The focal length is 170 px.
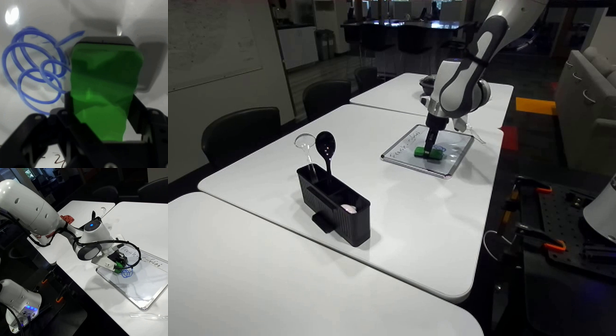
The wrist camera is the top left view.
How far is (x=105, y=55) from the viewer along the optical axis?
0.134 m

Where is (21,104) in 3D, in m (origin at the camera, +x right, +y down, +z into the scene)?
(-0.067, 0.022, 0.176)

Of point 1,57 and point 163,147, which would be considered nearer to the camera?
point 163,147

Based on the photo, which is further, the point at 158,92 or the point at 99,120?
the point at 158,92

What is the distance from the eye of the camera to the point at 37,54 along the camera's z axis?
150mm

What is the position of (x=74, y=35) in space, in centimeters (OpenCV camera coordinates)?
(-0.8, -4.1, 14.4)

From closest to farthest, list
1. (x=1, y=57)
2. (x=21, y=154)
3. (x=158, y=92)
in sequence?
1. (x=21, y=154)
2. (x=1, y=57)
3. (x=158, y=92)

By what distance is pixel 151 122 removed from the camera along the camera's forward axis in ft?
0.363

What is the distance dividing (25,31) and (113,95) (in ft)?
0.301

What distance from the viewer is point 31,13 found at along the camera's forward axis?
0.432ft

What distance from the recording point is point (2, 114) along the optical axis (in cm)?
18.1

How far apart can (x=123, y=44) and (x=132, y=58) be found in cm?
1.4

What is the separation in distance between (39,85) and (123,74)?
80 millimetres

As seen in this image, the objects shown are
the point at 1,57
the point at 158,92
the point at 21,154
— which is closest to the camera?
the point at 21,154

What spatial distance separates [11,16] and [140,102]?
0.126 meters

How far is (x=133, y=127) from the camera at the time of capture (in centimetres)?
14.8

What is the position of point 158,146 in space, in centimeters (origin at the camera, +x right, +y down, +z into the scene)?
(3.6, 3.0, 8.7)

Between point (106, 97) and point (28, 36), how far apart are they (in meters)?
0.084

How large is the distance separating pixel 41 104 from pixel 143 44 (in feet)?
0.372

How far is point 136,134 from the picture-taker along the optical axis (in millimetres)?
206

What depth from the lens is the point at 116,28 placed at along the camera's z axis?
0.472ft

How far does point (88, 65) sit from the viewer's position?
0.136m

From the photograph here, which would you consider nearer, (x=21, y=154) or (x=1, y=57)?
(x=21, y=154)
